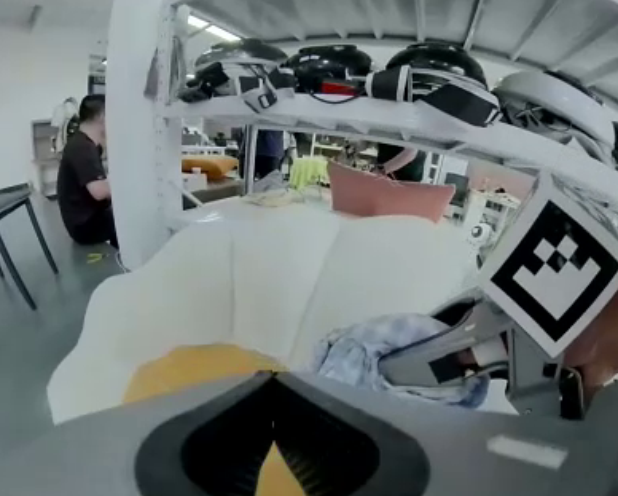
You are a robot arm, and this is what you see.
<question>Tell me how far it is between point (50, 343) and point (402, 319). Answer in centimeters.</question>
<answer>About 99.7 centimeters apart.</answer>
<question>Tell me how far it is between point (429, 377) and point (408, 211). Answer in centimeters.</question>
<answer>About 101.6 centimeters apart.</answer>
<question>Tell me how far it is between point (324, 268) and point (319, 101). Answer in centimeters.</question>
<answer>About 36.1 centimeters apart.</answer>
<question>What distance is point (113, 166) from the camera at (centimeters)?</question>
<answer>74.9 centimeters from the camera.</answer>
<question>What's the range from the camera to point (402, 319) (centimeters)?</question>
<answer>Close to 20.8 centimeters.</answer>
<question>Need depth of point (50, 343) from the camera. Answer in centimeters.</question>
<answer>I'd say 48.3 centimeters.</answer>
